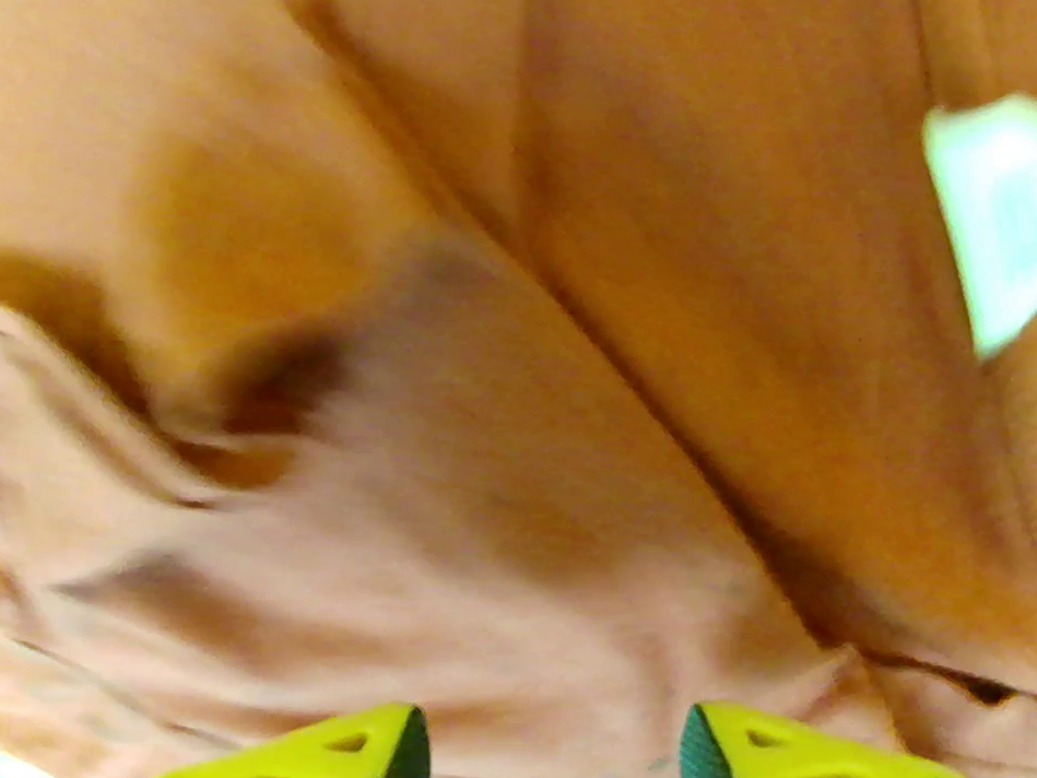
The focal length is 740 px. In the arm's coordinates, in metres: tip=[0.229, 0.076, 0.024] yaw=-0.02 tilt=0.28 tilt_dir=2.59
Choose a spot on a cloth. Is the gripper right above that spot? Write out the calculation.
Cloth: at (439, 145)
Going straight down, the gripper lands at: (584, 607)
Gap right in the image ≈ -0.020 m
Gap up in the image ≈ 0.070 m
Image right, in the arm's axes = (cos(yaw), sin(yaw)) = (cos(-0.02), sin(-0.02)) = (1.000, -0.020)
Image up, in the arm's axes = (-sin(yaw), cos(yaw)) = (0.020, 1.000)
Move = gap right × image right + gap up × image up = -0.020 × (1.000, -0.020) + 0.070 × (0.020, 1.000) = (-0.019, 0.070) m
Target = tip + move = (0.229, 0.076) + (-0.019, 0.070) = (0.210, 0.146) m
Distance to move = √((-0.019)² + 0.070²) = 0.073 m
Lined up (within 0.02 m)? 0.073 ≥ 0.02, so no
